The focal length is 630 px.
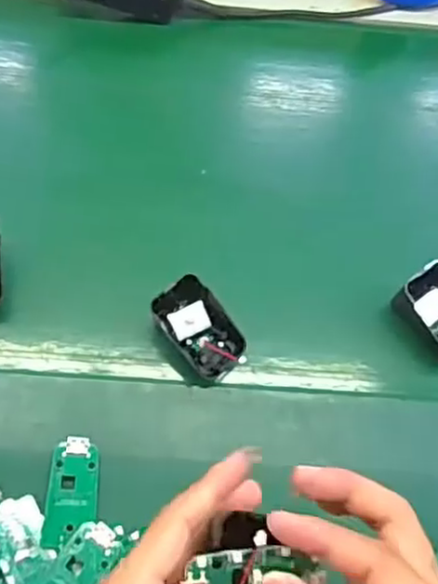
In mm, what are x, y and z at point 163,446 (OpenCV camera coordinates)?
(-38, 101, 437)

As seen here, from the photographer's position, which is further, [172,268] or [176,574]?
[172,268]

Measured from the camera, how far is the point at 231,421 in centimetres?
44.7

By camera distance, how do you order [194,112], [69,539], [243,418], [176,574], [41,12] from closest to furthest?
1. [176,574]
2. [69,539]
3. [243,418]
4. [41,12]
5. [194,112]

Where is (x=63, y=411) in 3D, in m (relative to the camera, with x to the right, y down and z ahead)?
(-0.103, 0.078, 0.427)

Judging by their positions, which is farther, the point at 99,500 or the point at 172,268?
the point at 172,268

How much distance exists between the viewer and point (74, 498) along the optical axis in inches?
16.23

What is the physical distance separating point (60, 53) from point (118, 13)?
0.113 meters

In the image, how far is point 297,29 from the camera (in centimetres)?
71.8

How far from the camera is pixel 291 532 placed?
288 millimetres

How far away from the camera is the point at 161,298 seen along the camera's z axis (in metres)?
0.446

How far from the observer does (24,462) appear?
41.3cm

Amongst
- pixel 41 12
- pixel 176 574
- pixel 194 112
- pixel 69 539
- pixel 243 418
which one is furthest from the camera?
pixel 194 112

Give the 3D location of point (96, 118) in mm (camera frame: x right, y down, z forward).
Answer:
(-151, -212, 749)

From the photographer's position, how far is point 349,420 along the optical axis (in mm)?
465

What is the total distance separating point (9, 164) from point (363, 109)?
0.449m

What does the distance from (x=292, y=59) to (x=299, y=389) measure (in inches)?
17.77

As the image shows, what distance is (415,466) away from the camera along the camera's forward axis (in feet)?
1.549

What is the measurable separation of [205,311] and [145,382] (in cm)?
6.7

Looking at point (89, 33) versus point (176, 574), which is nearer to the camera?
point (176, 574)

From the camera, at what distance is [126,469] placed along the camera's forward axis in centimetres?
42.8

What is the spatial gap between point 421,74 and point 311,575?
0.657 m

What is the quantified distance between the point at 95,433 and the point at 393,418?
8.31 inches
